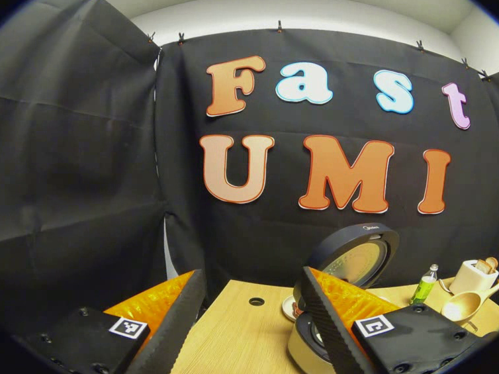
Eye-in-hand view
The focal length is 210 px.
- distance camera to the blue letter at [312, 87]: 75.6 centimeters
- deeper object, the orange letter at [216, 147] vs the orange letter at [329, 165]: The orange letter at [216, 147]
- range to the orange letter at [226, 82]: 84.7 centimeters
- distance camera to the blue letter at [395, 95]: 65.9 centimeters
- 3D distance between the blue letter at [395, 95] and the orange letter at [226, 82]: 74.5 centimeters
